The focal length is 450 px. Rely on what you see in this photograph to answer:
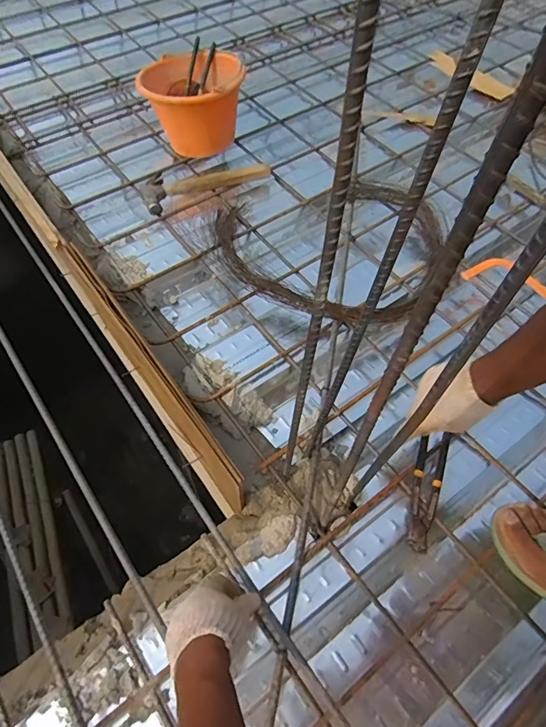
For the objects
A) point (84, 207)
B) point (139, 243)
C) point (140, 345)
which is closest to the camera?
point (140, 345)

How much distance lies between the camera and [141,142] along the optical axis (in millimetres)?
1207

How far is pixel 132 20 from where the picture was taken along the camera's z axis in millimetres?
1616

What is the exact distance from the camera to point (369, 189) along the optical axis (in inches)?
40.95

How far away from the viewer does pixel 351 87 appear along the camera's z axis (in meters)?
0.240

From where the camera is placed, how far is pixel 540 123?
1277mm

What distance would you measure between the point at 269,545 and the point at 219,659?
0.732ft

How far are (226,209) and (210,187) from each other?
7.5 cm

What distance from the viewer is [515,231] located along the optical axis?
3.559 feet

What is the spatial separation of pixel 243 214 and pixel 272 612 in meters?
0.818

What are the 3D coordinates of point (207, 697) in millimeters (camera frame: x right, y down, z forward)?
(-57, 291, 392)

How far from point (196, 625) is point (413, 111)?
4.547ft

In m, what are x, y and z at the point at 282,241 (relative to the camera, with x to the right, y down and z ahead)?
(0.021, -0.284, 1.051)

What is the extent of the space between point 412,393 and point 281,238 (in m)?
0.467

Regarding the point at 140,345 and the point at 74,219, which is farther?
the point at 74,219

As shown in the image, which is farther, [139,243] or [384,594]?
[139,243]

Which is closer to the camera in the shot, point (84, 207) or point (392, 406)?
point (392, 406)

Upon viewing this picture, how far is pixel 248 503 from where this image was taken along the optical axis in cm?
76.4

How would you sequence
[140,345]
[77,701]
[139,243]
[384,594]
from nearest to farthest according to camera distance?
[77,701] → [384,594] → [140,345] → [139,243]

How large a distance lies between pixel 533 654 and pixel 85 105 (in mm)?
1620

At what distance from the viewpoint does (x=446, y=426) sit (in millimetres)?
616

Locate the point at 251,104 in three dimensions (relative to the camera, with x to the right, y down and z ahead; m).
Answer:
(-0.063, -0.757, 1.313)

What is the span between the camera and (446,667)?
0.625 metres
